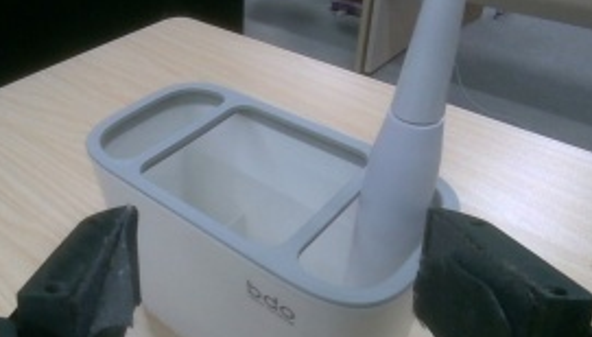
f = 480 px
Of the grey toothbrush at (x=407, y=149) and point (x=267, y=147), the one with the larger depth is point (x=267, y=147).
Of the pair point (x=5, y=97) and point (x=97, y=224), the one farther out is point (x=5, y=97).
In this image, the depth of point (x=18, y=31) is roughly 840 mm.
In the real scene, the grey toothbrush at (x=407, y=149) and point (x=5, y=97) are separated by 437 mm, point to point.
